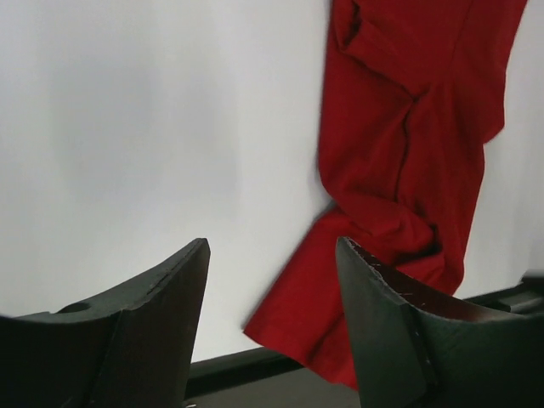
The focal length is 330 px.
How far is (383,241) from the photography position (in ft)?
1.142

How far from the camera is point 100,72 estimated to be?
246 mm

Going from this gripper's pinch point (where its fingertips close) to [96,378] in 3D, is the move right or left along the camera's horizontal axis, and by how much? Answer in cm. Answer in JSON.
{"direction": "left", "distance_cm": 3.1}

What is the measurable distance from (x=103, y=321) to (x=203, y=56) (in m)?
0.252

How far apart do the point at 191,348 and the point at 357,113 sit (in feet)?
0.854

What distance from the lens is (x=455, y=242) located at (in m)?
0.390

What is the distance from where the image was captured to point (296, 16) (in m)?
0.287

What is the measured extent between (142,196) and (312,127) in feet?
0.535

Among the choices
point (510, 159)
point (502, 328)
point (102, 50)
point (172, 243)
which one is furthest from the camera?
point (510, 159)

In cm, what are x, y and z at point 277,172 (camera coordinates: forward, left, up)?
(31.0, -0.3, 2.8)

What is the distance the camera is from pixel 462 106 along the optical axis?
0.356 m

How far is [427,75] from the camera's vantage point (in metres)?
0.329

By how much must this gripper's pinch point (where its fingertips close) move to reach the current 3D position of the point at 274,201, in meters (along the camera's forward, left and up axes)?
(0.165, -0.003, 0.018)

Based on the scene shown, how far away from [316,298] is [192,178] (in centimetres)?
17.7

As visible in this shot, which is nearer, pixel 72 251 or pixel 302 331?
pixel 72 251

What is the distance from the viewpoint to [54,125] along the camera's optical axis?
0.241 m

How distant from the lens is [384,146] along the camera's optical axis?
33.1 cm

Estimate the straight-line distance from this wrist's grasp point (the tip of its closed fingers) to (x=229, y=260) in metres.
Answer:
0.170

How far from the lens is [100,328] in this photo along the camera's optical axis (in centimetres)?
5.9

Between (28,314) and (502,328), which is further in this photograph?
(28,314)

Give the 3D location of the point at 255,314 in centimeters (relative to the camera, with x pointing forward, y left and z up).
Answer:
(32.6, 1.8, -11.1)

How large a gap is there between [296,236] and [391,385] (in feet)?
0.812

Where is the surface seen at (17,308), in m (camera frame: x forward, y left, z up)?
(0.255, 0.199, -0.083)

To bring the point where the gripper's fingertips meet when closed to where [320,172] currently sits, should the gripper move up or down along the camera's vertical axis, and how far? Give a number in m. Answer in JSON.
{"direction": "up", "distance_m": 0.046}

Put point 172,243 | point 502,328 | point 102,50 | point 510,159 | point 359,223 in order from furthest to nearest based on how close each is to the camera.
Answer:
1. point 510,159
2. point 359,223
3. point 172,243
4. point 102,50
5. point 502,328

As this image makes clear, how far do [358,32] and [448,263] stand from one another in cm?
27.8

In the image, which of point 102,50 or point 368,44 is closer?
point 102,50
